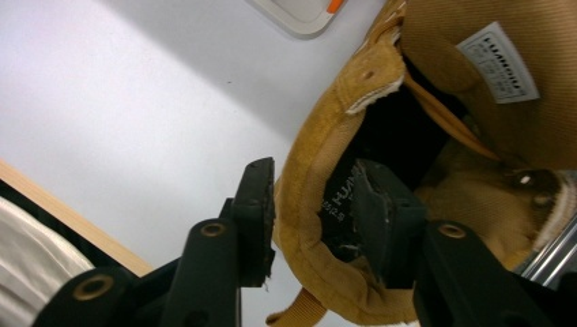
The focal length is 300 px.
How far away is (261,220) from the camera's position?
7.5 centimetres

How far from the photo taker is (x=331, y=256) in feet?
0.405

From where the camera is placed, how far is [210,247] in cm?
6.4

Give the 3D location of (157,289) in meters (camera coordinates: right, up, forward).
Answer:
(-0.029, -0.028, 0.064)

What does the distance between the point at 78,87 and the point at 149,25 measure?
0.082 metres

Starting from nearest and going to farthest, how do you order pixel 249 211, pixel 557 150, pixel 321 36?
1. pixel 249 211
2. pixel 557 150
3. pixel 321 36

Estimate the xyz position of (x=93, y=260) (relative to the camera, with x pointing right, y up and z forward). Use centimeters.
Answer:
(-17.4, -8.7, 26.2)

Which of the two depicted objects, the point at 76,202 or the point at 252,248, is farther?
the point at 76,202

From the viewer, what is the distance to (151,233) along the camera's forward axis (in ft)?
0.849

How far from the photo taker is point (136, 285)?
0.201 feet

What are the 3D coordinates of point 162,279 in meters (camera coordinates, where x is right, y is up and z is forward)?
(-0.028, -0.026, 0.065)

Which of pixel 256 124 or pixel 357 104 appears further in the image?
pixel 256 124

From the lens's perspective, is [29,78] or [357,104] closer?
[357,104]

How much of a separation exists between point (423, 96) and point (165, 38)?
0.216 metres

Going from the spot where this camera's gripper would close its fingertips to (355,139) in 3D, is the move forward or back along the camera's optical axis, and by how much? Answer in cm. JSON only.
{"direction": "forward", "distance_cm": 9.9}

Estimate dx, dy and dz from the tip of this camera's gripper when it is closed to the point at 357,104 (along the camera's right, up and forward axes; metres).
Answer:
(0.016, 0.027, -0.008)

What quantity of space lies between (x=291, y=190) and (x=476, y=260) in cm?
6.9

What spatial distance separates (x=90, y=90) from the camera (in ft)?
0.835

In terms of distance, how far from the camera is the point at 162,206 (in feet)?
0.846

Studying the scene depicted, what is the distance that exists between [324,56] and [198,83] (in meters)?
0.111

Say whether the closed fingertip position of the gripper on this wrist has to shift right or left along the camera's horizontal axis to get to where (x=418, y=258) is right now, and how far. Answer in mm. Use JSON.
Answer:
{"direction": "right", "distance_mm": 24}

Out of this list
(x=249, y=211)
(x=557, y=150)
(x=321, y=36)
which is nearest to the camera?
(x=249, y=211)

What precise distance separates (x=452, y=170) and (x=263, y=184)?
0.142m

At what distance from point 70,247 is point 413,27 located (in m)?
0.313

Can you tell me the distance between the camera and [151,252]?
0.259 meters

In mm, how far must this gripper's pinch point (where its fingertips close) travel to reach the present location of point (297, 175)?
6

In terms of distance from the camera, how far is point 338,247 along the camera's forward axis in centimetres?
20.4
